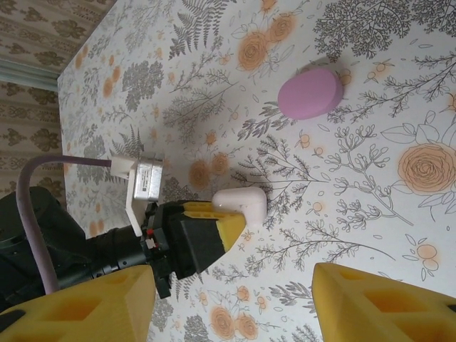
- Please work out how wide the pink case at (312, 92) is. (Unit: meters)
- about 0.042 m
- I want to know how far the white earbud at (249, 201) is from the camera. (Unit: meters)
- about 0.295 m
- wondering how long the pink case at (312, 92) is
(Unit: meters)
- about 0.060 m
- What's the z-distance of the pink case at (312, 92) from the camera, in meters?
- about 0.253 m
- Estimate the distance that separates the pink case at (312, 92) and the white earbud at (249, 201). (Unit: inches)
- about 4.9 in
